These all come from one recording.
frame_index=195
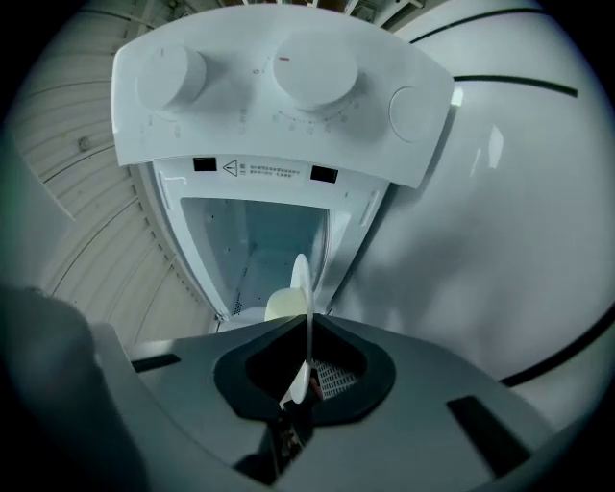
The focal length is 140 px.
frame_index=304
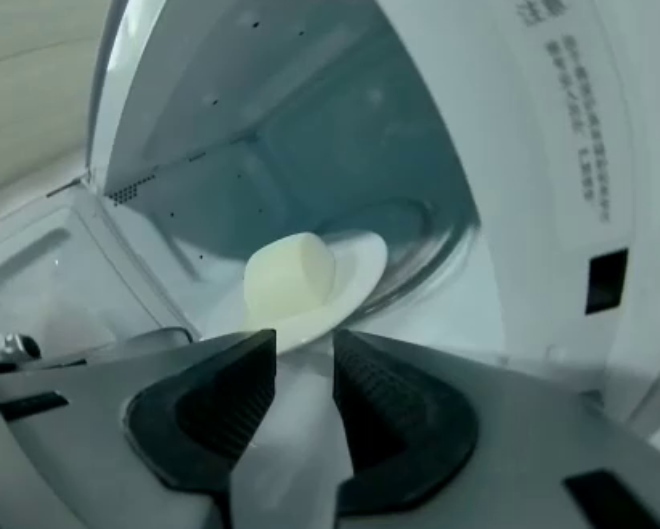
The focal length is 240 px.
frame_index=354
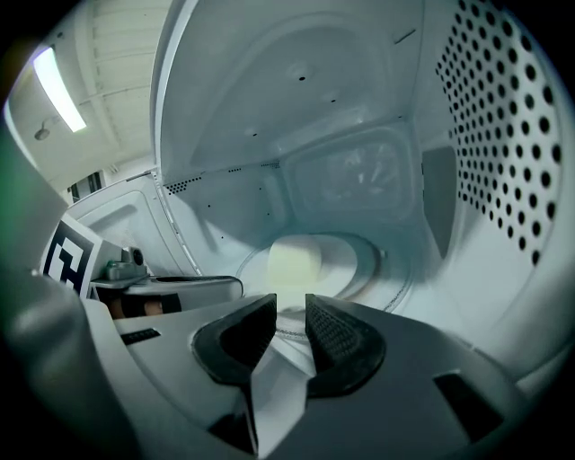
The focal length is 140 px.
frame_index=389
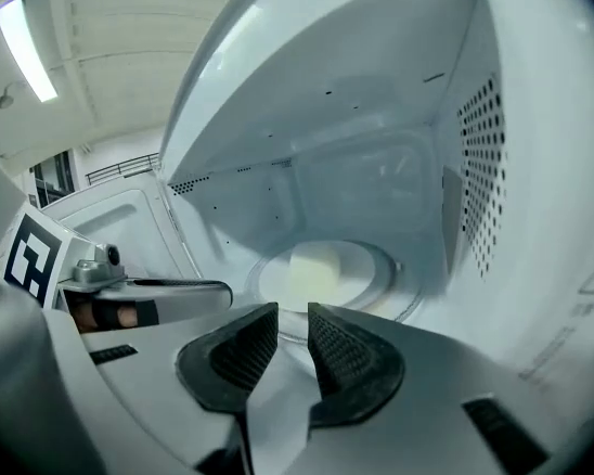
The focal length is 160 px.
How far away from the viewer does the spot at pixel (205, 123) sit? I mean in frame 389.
Roughly 6.7 centimetres
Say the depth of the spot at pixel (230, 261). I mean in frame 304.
Roughly 29.9 centimetres
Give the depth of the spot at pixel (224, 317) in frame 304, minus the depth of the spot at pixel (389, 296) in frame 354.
13.6 centimetres
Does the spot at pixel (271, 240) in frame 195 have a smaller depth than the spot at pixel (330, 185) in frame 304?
No
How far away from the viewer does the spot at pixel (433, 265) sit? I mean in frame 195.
Roughly 8.8 centimetres
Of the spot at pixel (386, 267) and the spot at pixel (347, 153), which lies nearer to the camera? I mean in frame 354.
The spot at pixel (386, 267)
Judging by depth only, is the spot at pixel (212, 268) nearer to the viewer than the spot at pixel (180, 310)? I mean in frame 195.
Yes
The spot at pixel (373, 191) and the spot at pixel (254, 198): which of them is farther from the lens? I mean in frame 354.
The spot at pixel (254, 198)
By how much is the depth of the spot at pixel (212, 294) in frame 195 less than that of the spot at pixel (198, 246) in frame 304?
5.4 centimetres
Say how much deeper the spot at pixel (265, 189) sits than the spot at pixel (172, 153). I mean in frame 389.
Roughly 20.8 centimetres
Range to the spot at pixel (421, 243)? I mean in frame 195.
Roughly 10.1 centimetres
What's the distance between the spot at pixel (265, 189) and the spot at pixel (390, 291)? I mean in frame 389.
Roughly 27.7 centimetres
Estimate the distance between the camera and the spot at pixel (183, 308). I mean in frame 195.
Roughly 224.8 centimetres
